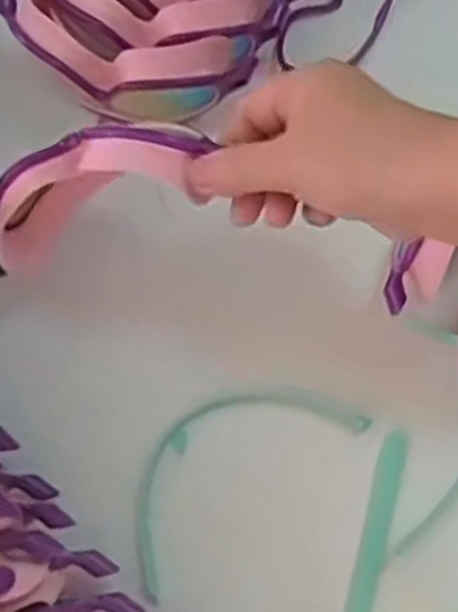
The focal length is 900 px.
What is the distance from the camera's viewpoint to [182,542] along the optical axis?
48.1cm

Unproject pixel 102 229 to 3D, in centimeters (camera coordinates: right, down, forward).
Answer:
(-7.3, -4.5, 53.9)

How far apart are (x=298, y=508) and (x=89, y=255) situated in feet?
0.626

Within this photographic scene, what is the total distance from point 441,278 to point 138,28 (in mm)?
230

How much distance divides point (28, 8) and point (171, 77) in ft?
0.298

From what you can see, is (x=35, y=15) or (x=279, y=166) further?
(x=35, y=15)

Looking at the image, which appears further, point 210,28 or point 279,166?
point 210,28

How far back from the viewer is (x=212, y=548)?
0.482 meters

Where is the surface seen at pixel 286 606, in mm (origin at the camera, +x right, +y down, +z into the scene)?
(31, 160, 473)

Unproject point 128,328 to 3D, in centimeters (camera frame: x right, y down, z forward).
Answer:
(-5.9, 1.4, 54.2)

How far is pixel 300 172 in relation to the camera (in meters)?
0.404

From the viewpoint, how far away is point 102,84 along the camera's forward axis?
21.21 inches

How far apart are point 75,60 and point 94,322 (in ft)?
0.495

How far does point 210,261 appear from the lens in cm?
54.5

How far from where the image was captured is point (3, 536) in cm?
42.4

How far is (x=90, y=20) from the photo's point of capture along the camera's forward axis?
538 mm

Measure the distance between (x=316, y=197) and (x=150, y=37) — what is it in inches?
7.63

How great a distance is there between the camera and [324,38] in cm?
63.1

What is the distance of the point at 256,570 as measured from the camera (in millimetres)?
479

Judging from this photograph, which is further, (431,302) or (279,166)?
(431,302)

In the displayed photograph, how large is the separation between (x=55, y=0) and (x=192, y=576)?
34.0 centimetres
